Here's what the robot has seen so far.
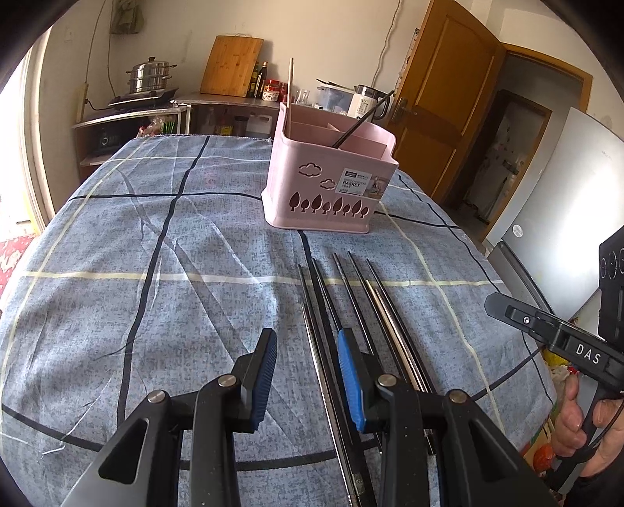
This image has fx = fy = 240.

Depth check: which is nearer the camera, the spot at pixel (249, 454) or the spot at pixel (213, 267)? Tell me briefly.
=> Should be the spot at pixel (249, 454).
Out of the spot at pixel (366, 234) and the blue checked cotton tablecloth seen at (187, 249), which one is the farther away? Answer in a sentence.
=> The spot at pixel (366, 234) is deeper.
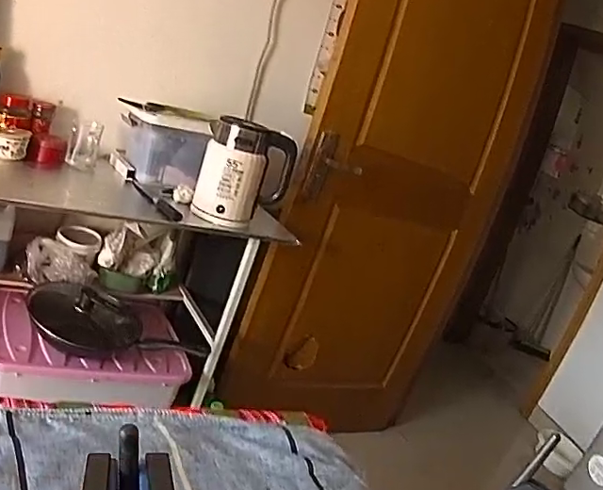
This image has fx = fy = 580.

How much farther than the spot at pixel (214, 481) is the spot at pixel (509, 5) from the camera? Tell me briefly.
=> 106.1 centimetres behind.
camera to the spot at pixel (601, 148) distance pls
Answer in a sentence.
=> The spot at pixel (601, 148) sits about 357.0 centimetres away.
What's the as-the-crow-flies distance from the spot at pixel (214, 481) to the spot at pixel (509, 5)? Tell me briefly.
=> Roughly 164.3 centimetres in a straight line.
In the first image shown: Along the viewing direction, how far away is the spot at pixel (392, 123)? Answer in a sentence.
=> The depth is 121.8 centimetres.
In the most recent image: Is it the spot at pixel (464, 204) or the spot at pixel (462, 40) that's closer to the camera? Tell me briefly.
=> Closer: the spot at pixel (462, 40)
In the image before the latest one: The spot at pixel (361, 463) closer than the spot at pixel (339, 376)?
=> yes
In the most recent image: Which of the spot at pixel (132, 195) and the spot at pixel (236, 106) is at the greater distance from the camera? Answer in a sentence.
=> The spot at pixel (236, 106) lies farther out.
